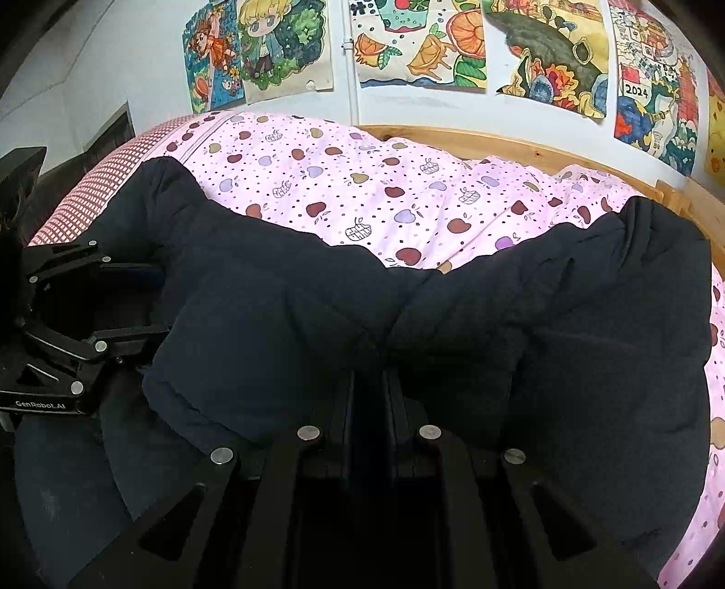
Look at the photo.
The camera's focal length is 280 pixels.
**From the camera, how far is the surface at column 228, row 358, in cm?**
Roughly 10.9 centimeters.

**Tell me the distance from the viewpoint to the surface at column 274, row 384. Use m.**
Roughly 0.108 meters.

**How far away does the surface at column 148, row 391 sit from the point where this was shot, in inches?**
It's 3.8 inches away.

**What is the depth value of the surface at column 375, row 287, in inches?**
Roughly 5.4 inches from the viewpoint.

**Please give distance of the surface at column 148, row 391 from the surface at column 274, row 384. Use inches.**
They're about 2.4 inches apart.

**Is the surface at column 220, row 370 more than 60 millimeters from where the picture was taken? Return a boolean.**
True

